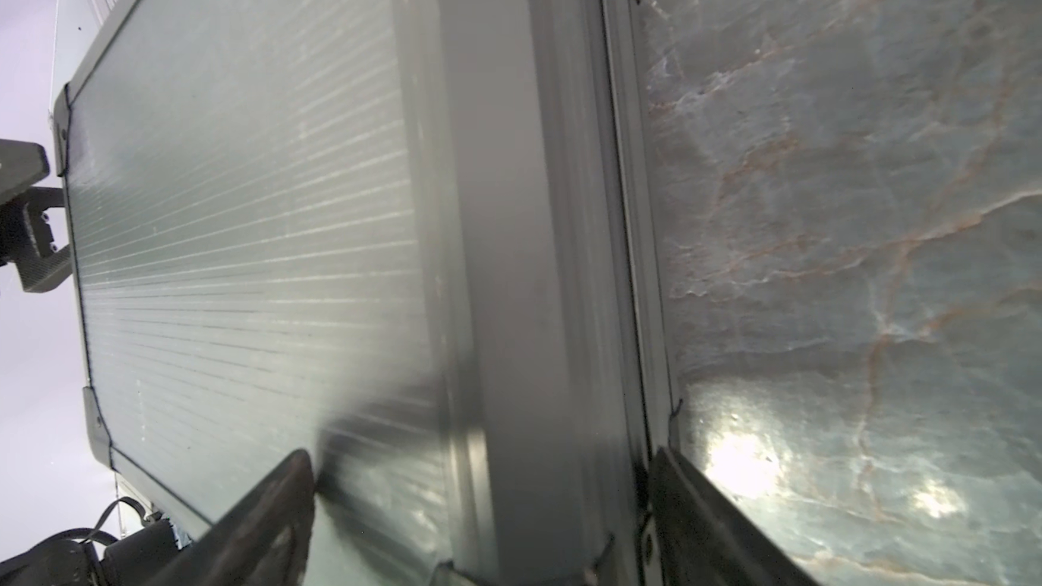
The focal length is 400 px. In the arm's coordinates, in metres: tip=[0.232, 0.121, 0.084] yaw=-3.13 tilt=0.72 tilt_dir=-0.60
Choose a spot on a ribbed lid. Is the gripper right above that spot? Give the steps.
Ribbed lid: at (251, 211)
Spot straight below the gripper: (482, 475)
Offset right in the image ~ -0.055 m
Offset up in the image ~ 0.058 m
Image right, in the arm's axes = (cos(yaw), sin(yaw)) = (cos(-3.13), sin(-3.13)) = (-1.000, -0.012)
Image up, in the arm's axes = (-sin(yaw), cos(yaw)) = (0.012, -1.000)
Move = offset right * image right + offset up * image up = -0.055 * (-1.000, -0.012) + 0.058 * (0.012, -1.000) = (0.056, -0.057) m
Goal = tip + move = (0.232, 0.121) + (0.056, -0.057) = (0.288, 0.064) m
Distance to move = sqrt(0.056**2 + (-0.057)**2) = 0.080 m
Lined up (within 0.02 m)? 0.080 >= 0.02, so no
